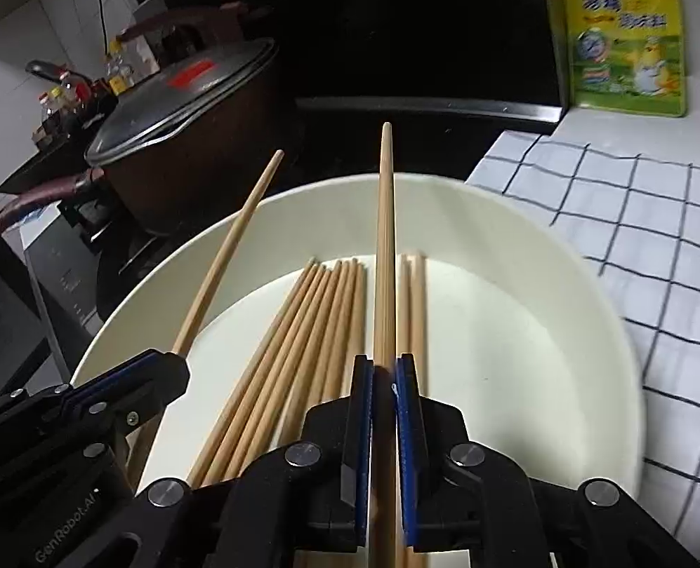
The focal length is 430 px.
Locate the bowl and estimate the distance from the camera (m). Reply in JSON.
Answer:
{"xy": [603, 311], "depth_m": 0.140}

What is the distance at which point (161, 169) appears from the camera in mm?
285

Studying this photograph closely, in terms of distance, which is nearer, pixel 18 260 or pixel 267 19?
pixel 267 19

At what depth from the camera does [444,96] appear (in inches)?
18.25

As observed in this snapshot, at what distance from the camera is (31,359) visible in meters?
1.70

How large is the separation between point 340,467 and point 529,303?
0.16 m

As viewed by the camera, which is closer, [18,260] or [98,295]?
[98,295]

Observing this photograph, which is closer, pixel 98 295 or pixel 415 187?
pixel 415 187

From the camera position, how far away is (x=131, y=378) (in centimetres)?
14.2

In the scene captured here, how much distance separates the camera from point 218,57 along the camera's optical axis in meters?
0.29

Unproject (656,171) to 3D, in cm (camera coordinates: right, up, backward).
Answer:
(23.4, 8.6, -26.3)

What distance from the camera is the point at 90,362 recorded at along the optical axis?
0.23 metres

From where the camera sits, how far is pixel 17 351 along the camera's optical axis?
5.420 feet

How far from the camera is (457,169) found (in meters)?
0.38

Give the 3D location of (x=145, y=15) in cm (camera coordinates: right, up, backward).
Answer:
(-45.7, 57.4, -72.9)

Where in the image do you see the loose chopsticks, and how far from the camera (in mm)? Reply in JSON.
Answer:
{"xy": [308, 325], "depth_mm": 259}

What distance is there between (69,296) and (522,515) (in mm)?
596

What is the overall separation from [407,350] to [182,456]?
147 mm

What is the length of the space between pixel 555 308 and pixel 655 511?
0.11m
